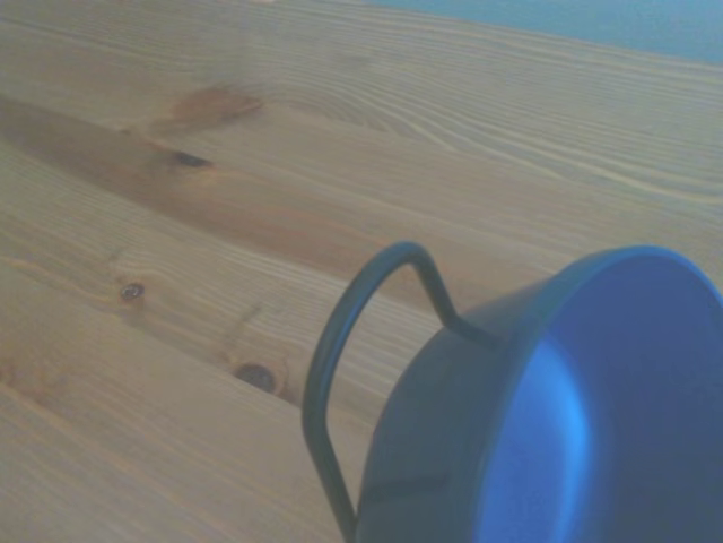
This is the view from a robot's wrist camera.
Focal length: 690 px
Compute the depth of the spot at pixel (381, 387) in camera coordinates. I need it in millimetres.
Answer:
The depth is 263 millimetres.
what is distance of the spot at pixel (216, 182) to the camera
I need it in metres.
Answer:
The depth is 0.341 metres.
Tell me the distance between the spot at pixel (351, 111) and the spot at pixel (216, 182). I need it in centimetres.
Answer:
Straight line: 7.6 centimetres.
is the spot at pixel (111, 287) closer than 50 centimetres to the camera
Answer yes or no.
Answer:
Yes
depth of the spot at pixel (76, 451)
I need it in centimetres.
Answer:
27.5 centimetres from the camera.
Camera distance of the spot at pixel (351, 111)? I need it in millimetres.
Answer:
Approximately 348 millimetres.
